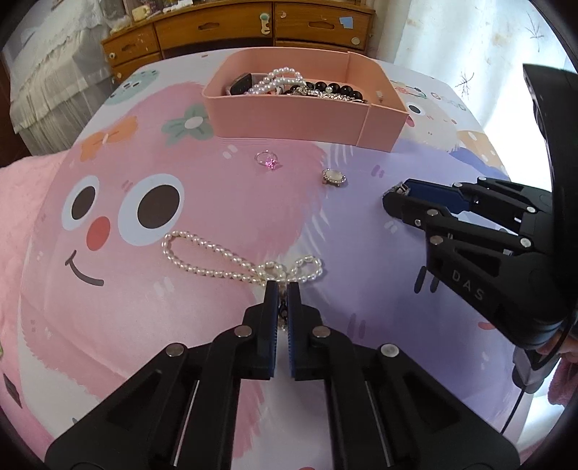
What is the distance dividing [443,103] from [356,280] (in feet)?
1.128

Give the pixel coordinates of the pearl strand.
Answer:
[231,260]

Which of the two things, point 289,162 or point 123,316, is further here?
point 289,162

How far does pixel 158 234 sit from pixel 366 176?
17.6 centimetres

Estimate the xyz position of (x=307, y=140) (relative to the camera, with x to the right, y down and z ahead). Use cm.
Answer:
(2.2, -8.0, 19.3)

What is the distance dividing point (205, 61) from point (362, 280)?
400 millimetres

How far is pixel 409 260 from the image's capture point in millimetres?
146

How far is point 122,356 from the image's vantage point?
11.1 cm

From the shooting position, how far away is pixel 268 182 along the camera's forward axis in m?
0.173

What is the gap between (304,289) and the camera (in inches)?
5.42

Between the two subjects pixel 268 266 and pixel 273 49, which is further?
pixel 273 49

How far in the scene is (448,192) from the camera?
0.126m

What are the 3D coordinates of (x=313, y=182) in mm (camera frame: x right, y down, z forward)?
(23, -36, 173)

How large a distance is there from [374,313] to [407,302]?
0.089 feet

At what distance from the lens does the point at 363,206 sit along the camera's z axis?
0.539 ft

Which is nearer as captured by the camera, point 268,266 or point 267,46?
point 268,266

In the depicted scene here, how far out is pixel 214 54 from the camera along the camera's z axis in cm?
30.2

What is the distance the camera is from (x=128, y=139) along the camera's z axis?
20.4cm

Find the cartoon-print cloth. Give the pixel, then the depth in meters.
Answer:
(361, 253), 0.148 meters
